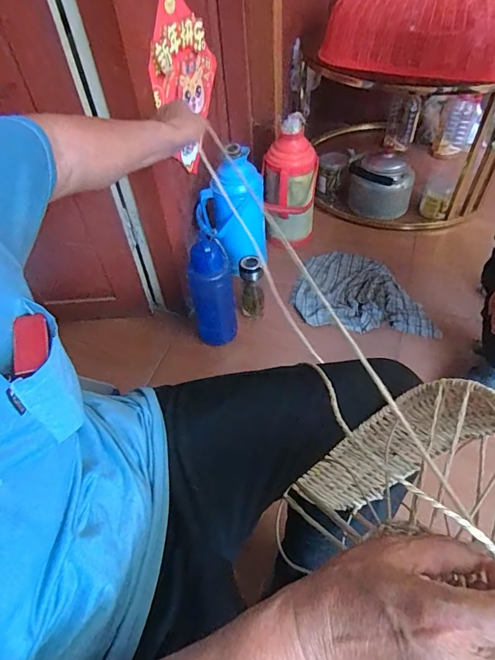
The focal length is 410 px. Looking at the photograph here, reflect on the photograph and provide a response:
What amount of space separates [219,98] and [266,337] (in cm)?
75.8

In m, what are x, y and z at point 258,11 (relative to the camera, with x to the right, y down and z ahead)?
(0.029, -0.860, 1.110)

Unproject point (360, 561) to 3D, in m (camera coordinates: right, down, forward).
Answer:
(0.075, 0.153, 0.272)

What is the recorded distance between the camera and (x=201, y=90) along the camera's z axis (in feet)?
3.52

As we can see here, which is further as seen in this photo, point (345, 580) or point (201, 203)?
point (201, 203)

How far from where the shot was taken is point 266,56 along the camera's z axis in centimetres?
119.3

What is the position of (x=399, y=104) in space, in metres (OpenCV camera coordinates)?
(0.601, -0.889, 1.622)

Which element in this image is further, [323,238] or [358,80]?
[323,238]

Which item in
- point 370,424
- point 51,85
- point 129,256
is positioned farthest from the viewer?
point 129,256

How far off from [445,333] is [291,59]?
98.5 centimetres

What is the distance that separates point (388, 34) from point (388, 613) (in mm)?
1389

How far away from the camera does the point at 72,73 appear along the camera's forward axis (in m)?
0.73

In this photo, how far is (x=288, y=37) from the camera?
1.29 m

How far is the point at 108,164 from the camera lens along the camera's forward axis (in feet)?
1.75

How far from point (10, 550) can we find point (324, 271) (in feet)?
3.65

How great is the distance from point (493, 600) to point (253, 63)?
4.442ft

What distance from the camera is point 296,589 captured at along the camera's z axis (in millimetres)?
280

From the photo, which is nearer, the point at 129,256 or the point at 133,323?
the point at 129,256

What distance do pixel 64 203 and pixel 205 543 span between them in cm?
79.9

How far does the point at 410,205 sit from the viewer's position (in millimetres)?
1475

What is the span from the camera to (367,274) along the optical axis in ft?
4.07

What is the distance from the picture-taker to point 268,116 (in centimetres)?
129.6

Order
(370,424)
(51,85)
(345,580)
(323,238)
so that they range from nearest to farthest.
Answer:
(345,580) < (370,424) < (51,85) < (323,238)
